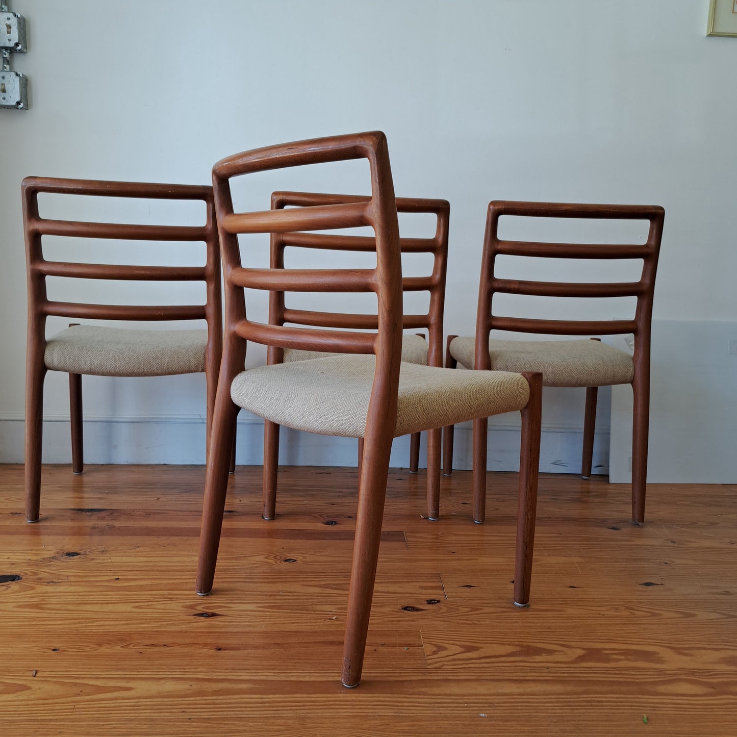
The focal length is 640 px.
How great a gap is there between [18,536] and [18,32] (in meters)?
1.62

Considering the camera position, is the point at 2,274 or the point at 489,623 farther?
the point at 2,274

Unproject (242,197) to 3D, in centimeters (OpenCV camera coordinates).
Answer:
(-44, -60, 225)

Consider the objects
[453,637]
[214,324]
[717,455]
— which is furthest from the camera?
[717,455]

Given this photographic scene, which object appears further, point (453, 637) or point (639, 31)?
point (639, 31)

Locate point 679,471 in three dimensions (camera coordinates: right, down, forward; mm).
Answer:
(1057, 350, 2176)

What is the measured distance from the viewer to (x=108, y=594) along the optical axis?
125cm

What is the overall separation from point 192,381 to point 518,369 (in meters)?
1.17

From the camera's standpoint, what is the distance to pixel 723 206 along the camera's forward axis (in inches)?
90.0

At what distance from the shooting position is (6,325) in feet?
7.29

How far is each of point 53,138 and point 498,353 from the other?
1.65 m

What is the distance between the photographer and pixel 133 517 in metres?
1.70

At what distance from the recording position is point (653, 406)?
2.20 meters

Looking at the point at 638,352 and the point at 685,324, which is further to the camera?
the point at 685,324

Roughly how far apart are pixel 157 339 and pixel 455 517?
945mm

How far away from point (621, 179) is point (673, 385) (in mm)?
750

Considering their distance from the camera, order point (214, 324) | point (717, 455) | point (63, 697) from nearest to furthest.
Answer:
1. point (63, 697)
2. point (214, 324)
3. point (717, 455)

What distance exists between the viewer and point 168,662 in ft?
3.35

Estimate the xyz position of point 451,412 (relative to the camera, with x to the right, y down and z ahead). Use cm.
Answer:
(14, 7, 106)

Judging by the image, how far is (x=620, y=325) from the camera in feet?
5.59

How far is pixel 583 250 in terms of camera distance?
1636 mm

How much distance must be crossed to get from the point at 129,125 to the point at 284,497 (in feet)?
4.48

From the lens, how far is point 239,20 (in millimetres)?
2172
